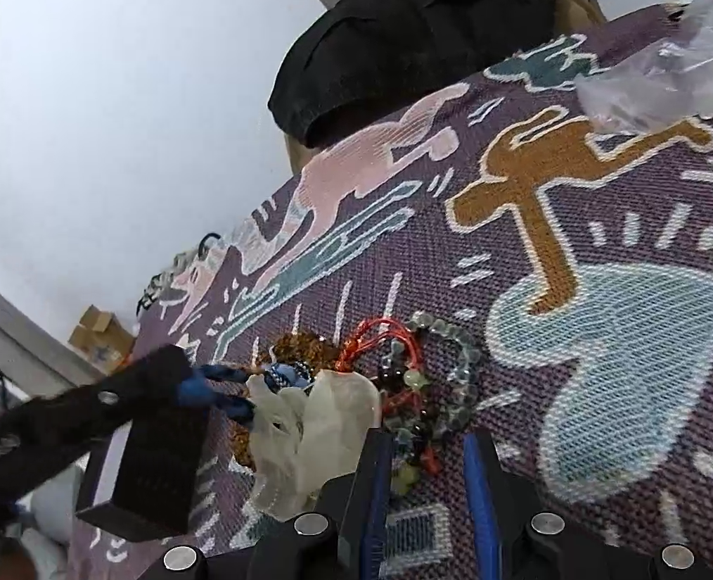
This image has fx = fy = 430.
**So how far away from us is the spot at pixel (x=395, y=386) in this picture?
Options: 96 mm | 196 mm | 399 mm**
196 mm

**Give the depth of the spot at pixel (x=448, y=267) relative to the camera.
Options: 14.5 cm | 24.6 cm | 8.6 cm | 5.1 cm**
24.6 cm

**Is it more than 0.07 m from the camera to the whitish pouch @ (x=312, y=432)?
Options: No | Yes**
Yes

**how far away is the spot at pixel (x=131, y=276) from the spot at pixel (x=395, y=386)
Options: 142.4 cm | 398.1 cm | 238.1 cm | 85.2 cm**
238.1 cm

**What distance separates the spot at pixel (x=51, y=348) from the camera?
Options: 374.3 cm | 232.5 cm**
232.5 cm

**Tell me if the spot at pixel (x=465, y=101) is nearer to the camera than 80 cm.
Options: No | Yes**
Yes

